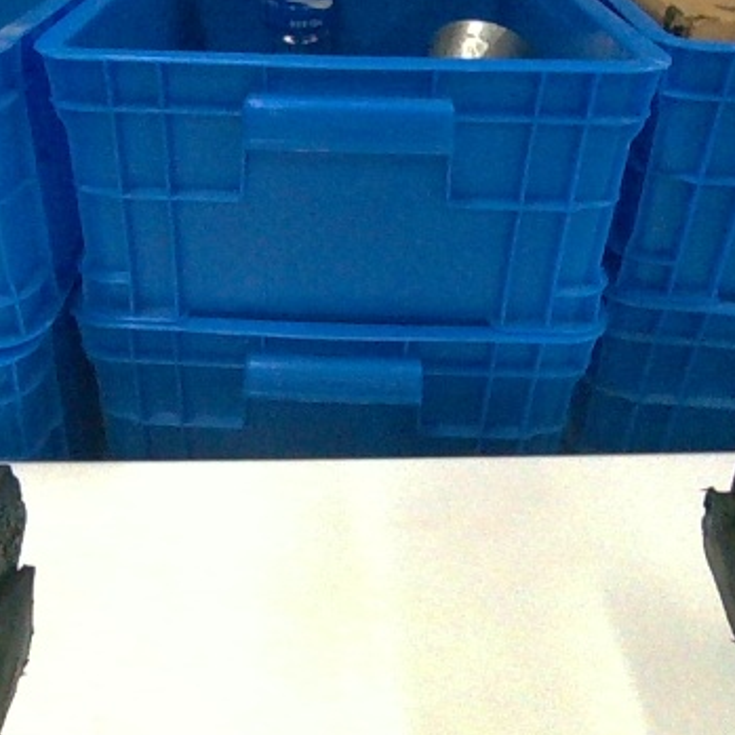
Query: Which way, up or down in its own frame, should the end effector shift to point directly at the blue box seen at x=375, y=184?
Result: down
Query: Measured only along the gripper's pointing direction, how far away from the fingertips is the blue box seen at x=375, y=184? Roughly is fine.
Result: 33 cm
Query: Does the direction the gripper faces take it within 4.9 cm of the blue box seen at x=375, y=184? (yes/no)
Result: no
